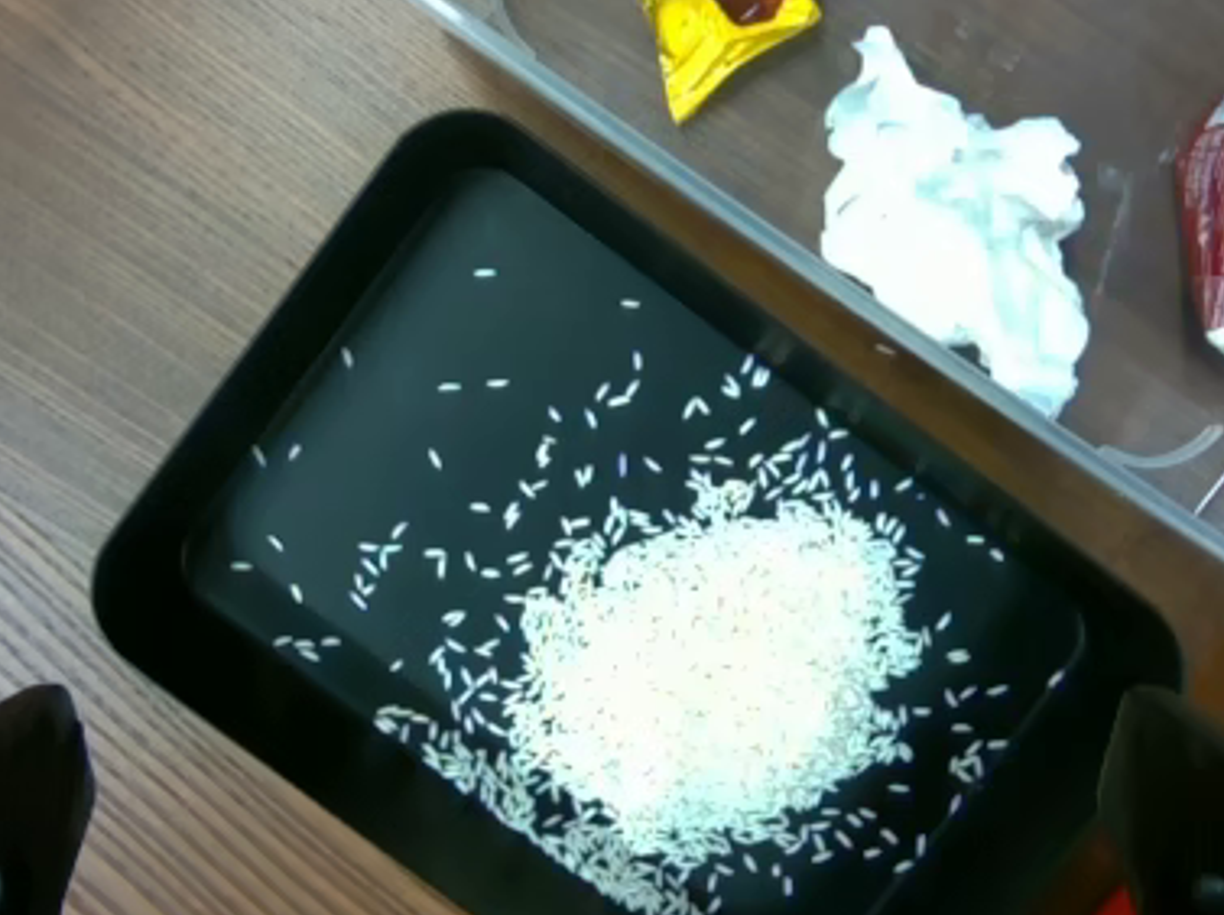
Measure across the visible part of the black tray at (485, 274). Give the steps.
True size ≈ 20.3 cm
Edges: (442, 889), (828, 367)
Apparent size = √((828 - 442)² + (889 - 367)²) = 649 px
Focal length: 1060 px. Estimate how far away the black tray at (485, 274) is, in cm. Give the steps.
Distance from the camera = focal length · true size / apparent size = 1060 · 20.3 / 649 = 33.2 cm
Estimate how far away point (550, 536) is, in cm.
33.3
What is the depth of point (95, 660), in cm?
33.9
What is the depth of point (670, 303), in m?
0.33
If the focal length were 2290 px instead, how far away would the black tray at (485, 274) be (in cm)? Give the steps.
Distance from the camera = focal length · true size / apparent size = 2290 · 20.3 / 649 = 71.6 cm
